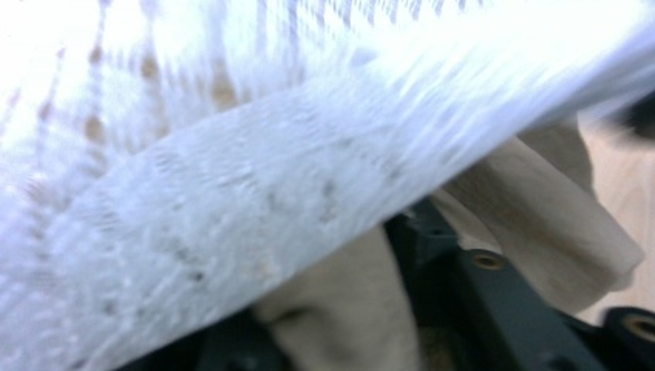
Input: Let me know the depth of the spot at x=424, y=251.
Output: 0.077 m.
